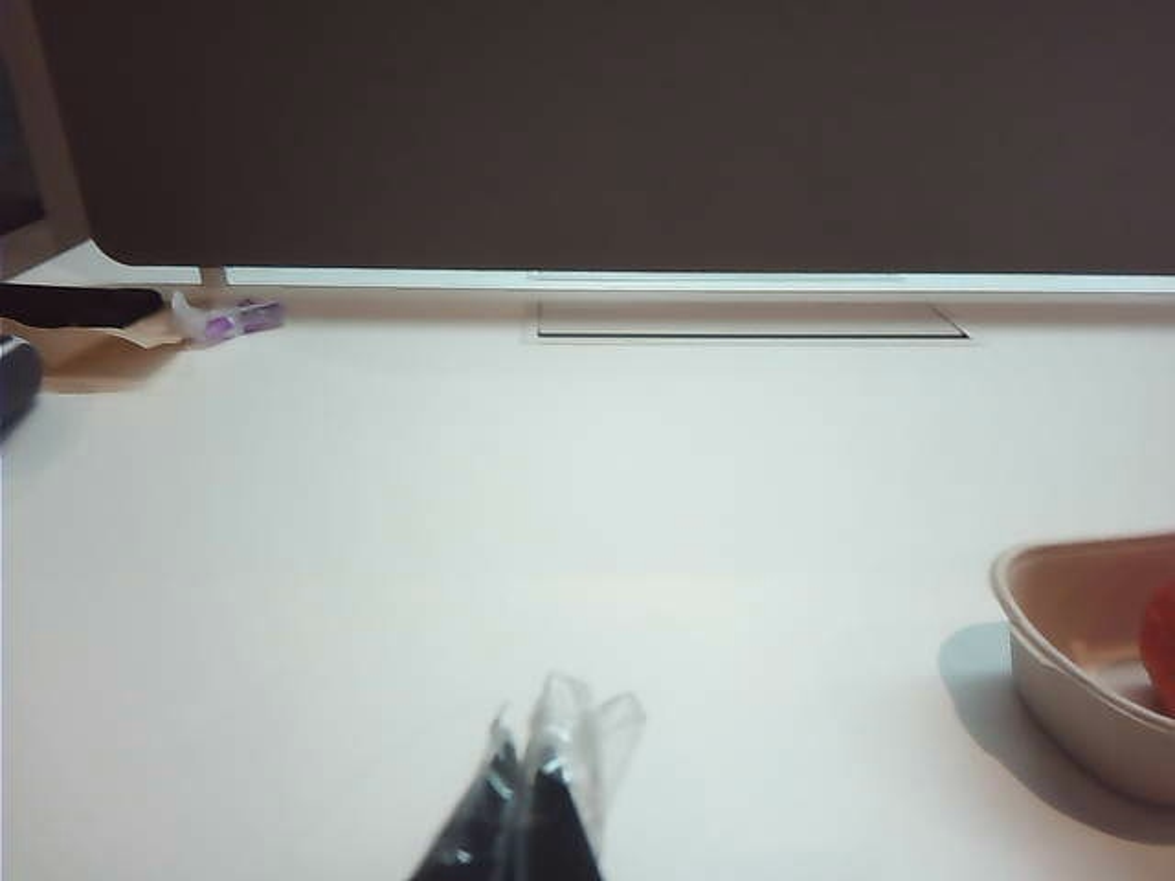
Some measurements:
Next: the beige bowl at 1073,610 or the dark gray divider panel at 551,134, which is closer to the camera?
The beige bowl is nearer.
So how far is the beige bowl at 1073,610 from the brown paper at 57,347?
Best guess: 67.2 centimeters.
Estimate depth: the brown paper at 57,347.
Estimated at 61.9 centimeters.
